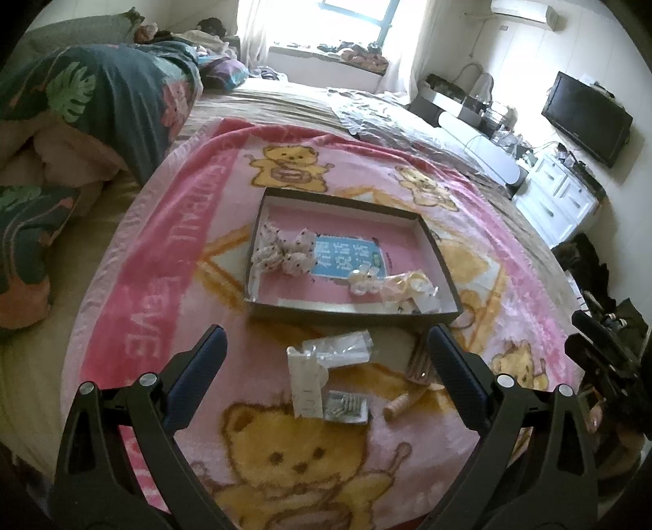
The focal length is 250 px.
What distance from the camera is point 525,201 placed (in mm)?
1328

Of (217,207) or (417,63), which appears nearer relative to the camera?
(217,207)

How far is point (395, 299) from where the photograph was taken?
0.341 m

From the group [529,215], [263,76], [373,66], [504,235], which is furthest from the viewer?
[373,66]

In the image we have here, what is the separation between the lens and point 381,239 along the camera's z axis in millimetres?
443

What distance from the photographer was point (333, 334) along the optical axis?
29.6 cm

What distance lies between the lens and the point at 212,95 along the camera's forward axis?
34.78 inches

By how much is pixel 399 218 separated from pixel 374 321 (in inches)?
9.89

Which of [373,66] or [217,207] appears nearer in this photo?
[217,207]

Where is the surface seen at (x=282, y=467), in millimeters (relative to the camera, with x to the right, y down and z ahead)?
(-40, 195, 174)

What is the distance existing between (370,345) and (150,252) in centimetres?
32.7

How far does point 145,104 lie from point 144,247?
0.819 feet

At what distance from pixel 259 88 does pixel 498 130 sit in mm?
2048

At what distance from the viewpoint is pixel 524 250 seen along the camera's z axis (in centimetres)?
61.5

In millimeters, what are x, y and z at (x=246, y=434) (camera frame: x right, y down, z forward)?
(-76, 167, 190)

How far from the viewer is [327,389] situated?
0.803 ft

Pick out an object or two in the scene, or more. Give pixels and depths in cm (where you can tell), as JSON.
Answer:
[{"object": "small silver packet", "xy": [346, 407], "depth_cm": 21.9}, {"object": "brown hair comb", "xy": [419, 363], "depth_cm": 28.6}, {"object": "shallow dark-rimmed box", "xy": [439, 255], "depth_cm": 40.4}, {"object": "blue card", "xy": [348, 261], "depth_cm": 38.0}, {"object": "dotted white bow", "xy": [284, 250], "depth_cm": 34.0}, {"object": "television", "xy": [586, 116]}]

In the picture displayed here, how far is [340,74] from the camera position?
86.98 inches
